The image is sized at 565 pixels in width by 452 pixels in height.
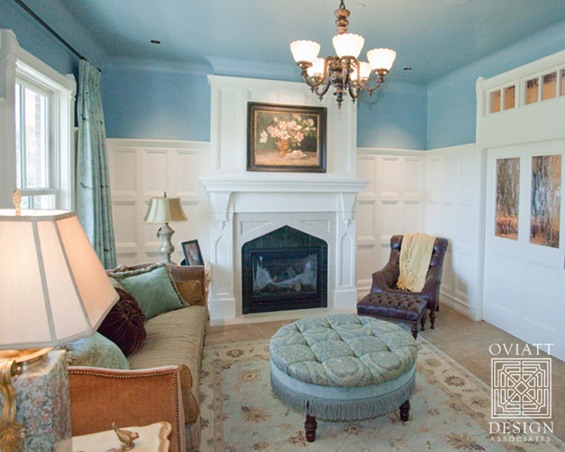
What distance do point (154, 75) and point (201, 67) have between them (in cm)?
52

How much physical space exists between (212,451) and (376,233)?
3480 millimetres

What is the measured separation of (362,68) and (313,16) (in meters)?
0.75

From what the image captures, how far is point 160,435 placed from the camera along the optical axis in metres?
1.38

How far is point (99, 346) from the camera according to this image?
1.76 m

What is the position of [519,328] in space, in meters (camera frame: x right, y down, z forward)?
(2.28, 0.98, 3.72)

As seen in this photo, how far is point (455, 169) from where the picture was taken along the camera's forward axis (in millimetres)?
4535

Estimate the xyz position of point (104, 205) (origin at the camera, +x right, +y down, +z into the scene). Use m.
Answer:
(-1.67, -0.19, 3.63)

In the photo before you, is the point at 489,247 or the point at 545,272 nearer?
the point at 545,272

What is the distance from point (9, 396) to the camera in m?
0.93

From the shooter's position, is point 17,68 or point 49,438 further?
point 17,68

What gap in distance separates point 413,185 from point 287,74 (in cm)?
218

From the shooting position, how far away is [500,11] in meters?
2.93

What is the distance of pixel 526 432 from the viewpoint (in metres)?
2.31

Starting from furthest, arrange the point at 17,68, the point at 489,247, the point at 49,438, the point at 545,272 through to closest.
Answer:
the point at 489,247, the point at 545,272, the point at 17,68, the point at 49,438

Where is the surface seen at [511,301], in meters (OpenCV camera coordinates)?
(2.27, 0.75, 3.83)

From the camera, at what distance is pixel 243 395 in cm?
272

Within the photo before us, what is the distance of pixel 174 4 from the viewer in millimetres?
2898

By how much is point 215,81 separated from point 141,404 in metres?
3.34

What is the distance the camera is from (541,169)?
3.46m

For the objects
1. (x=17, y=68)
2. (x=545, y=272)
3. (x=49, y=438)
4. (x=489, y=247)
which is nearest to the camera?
(x=49, y=438)

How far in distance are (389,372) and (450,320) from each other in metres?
2.40
